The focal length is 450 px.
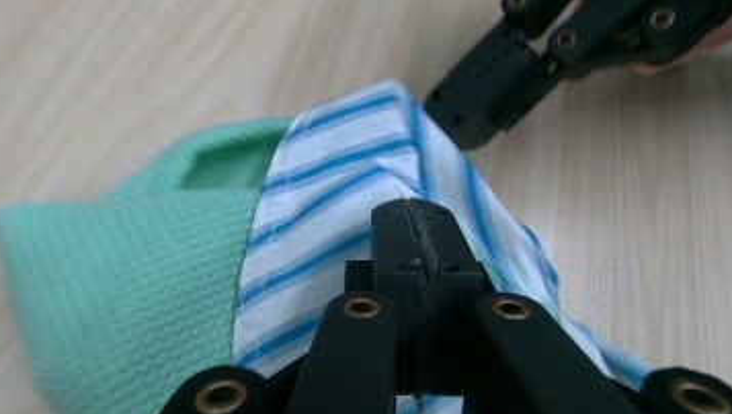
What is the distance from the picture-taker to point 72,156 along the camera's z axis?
0.151 m

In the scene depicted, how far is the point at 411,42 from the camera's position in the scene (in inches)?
7.92

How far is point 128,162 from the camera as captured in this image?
6.01 inches

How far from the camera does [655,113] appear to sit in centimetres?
20.3

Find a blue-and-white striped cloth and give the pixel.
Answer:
(345, 199)

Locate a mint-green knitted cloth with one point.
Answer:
(119,271)

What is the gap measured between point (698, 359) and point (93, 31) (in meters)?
0.255

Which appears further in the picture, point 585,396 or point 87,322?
point 87,322

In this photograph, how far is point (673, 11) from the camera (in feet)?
0.361

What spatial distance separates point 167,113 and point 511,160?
13.3 centimetres

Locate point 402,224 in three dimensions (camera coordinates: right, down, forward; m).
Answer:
(0.007, 0.003, 0.090)

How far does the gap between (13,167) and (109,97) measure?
0.128 ft

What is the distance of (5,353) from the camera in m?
0.120

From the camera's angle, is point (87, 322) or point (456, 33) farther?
point (456, 33)

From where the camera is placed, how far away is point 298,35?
193 mm

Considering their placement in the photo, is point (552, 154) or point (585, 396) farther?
point (552, 154)

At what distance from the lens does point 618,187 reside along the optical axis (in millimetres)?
179

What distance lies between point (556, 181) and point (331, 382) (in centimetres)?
14.9

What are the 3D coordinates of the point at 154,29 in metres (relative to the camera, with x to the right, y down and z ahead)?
(-0.087, -0.073, 0.183)
